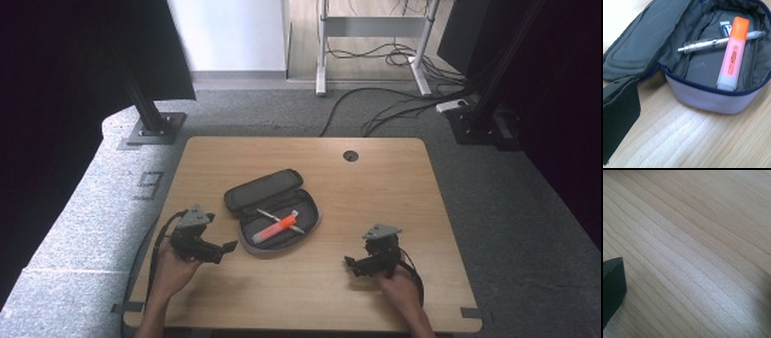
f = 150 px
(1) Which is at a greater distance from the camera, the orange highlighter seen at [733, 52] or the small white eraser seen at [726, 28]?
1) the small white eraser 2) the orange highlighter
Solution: 1)
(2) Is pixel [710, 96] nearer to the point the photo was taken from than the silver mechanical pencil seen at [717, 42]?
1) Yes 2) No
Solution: 1)
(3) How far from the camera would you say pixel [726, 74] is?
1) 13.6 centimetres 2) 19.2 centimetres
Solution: 2)
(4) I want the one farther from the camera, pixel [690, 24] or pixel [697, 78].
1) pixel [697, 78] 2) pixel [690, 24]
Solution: 2)
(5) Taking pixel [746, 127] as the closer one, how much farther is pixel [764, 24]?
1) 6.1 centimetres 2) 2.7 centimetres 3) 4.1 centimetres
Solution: 1)
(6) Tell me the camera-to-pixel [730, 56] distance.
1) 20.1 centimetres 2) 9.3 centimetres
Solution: 1)
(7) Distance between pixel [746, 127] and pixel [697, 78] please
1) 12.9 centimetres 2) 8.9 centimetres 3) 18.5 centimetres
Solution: 2)
